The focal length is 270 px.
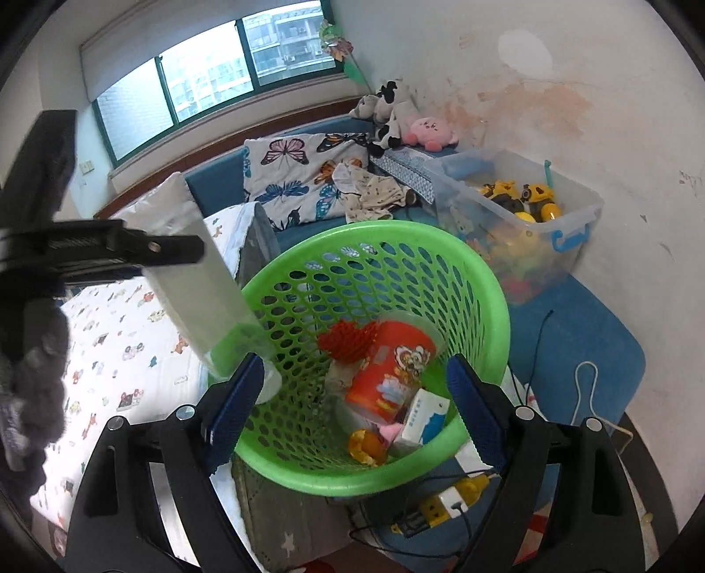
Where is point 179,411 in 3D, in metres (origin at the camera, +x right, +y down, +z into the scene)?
(-0.057, 0.042, 0.068)

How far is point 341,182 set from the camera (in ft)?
3.50

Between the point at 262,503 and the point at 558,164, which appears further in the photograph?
the point at 558,164

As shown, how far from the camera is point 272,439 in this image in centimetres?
20.5

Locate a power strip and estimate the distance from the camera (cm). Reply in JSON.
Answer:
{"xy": [445, 503], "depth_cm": 27.5}

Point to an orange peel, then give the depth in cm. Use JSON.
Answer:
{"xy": [366, 445], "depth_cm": 25.8}

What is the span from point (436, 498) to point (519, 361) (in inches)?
12.62

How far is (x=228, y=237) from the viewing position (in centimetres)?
46.9

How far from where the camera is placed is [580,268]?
54.9 centimetres

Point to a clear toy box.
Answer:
(551, 212)

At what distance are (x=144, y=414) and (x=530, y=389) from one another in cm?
61.0

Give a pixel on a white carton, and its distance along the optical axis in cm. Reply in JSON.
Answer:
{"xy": [423, 419], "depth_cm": 26.1}

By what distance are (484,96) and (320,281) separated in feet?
2.75

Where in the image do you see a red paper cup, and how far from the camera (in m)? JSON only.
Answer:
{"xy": [388, 366], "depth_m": 0.273}

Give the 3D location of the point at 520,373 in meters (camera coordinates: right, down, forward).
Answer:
(0.329, 0.176, 0.446)

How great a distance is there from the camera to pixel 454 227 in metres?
0.71

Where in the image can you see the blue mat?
[595,344]

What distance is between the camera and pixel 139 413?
0.688 ft

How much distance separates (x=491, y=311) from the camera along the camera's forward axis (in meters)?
0.18

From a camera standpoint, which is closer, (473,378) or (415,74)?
(473,378)

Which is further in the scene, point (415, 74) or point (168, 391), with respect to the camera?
point (415, 74)

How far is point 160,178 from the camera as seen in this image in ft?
4.12

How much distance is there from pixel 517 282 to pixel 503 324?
0.45 metres
